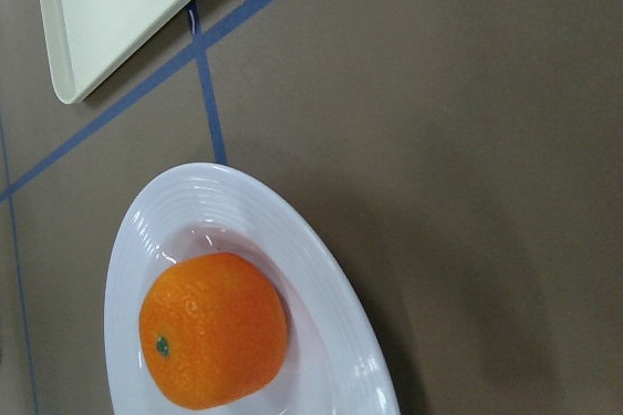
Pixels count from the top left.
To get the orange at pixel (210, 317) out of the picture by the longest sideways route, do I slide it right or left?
Right.
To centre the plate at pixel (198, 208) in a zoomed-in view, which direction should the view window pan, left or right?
Left.
